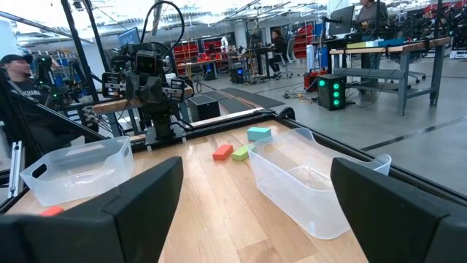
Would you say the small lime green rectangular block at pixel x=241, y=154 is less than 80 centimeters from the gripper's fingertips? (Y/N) Y
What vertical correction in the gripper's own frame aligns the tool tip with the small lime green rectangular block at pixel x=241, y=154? down by 19.3 centimeters
